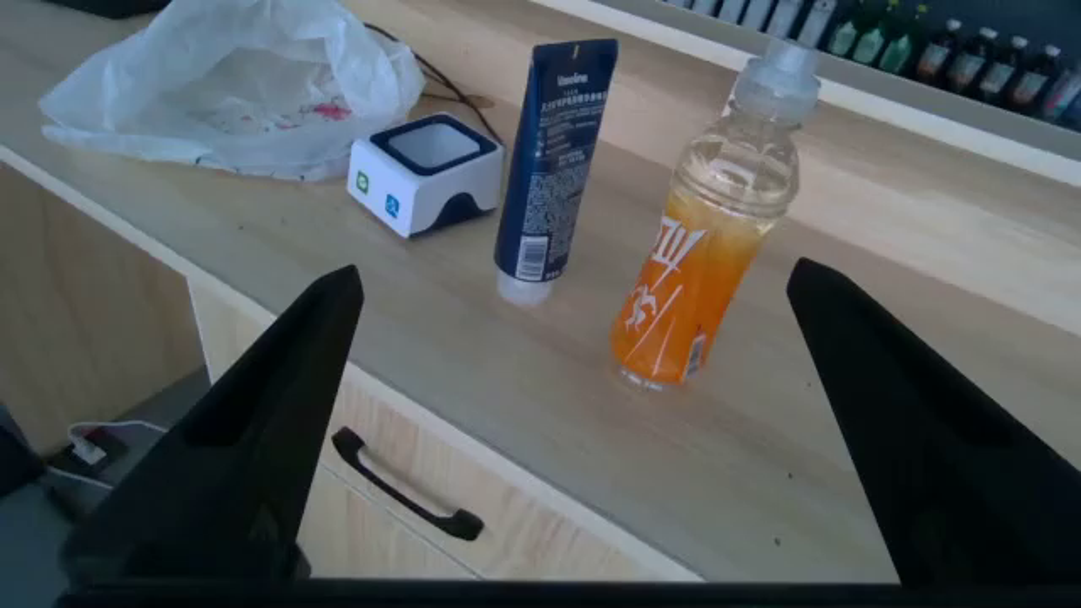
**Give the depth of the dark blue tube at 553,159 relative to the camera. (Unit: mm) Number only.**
367

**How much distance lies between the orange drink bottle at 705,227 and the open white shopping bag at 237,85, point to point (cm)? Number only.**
60.9

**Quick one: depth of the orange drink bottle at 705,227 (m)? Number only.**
0.314

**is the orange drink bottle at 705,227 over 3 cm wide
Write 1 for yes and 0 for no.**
1

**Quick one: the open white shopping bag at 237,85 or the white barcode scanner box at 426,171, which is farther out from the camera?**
open white shopping bag

